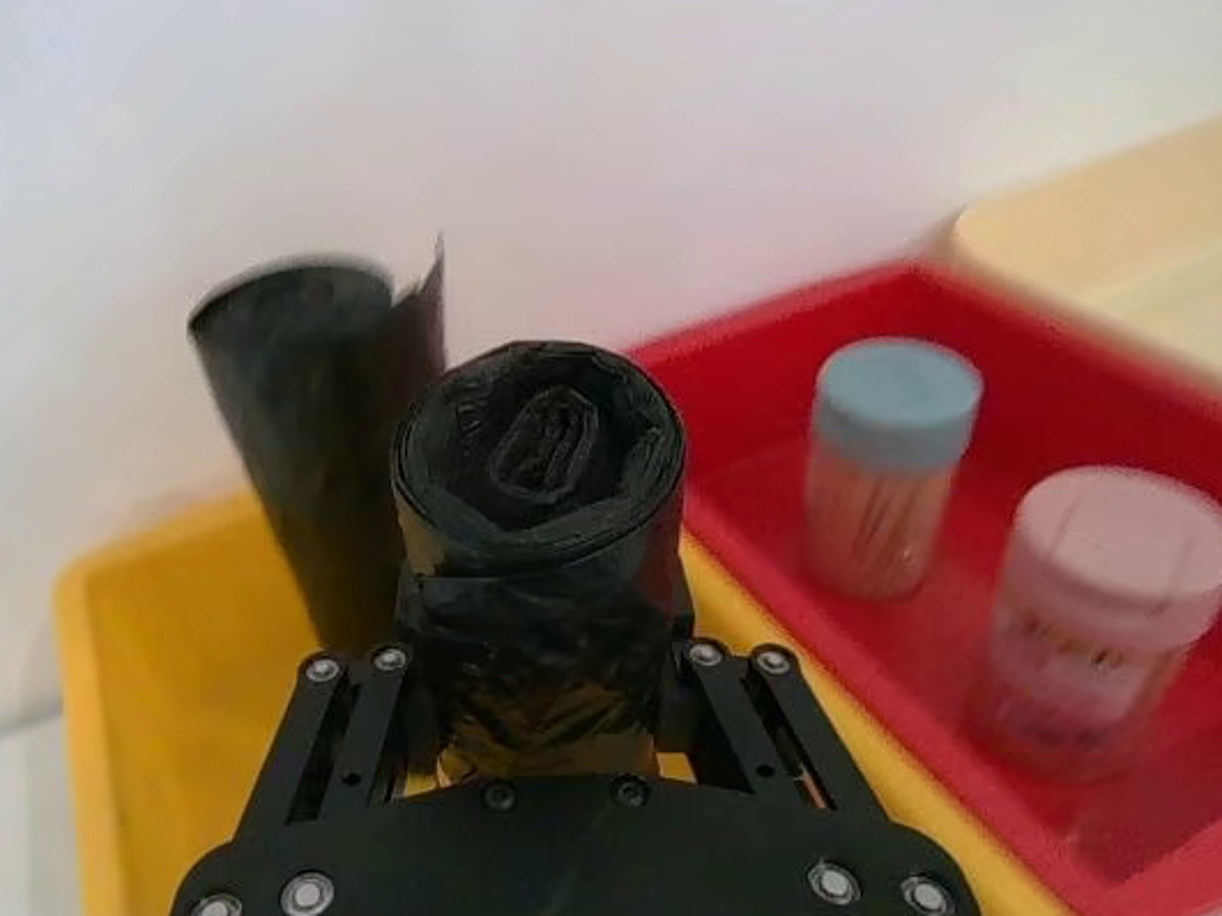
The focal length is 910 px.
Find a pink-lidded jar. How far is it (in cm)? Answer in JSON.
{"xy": [1124, 562], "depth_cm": 25.9}
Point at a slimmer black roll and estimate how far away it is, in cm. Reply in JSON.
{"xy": [535, 470], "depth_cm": 14.6}
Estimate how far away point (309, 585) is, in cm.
27.2
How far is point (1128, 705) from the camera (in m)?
0.28
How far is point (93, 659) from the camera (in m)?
0.28
